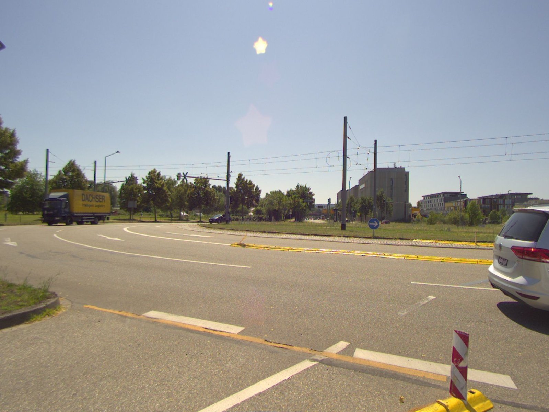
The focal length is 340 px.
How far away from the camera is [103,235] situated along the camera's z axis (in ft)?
56.1

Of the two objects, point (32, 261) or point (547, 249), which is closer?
point (547, 249)

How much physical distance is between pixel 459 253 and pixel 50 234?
61.0ft

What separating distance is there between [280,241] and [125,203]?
5737 cm

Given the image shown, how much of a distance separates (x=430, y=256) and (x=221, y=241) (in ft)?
26.7

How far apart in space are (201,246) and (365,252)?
19.3ft

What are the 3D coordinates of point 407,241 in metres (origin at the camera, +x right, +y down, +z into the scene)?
(5.93, 1.53, 15.21)

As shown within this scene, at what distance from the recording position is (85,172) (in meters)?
57.2

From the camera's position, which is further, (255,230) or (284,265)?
(255,230)

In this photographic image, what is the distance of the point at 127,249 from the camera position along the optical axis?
1150 cm

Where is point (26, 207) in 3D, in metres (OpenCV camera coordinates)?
(-54.19, 0.24, 72.54)

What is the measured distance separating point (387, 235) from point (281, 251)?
27.4 feet

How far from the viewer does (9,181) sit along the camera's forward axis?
3428 centimetres

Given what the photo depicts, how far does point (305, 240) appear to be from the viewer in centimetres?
1553

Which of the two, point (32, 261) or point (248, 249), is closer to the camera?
point (32, 261)

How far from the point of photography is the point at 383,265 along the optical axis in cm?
897

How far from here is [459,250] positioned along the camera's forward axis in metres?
5.03

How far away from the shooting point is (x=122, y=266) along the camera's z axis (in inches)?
329

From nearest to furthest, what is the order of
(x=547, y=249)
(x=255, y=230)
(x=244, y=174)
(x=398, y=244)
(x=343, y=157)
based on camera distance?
(x=547, y=249) → (x=398, y=244) → (x=255, y=230) → (x=343, y=157) → (x=244, y=174)

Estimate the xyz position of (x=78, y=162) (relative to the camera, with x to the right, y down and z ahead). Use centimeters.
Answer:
(-3318, -707, 5626)

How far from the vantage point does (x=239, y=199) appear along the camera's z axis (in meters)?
74.4

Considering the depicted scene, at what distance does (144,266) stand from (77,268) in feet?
4.95

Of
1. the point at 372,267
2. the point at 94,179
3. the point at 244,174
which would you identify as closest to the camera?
the point at 372,267
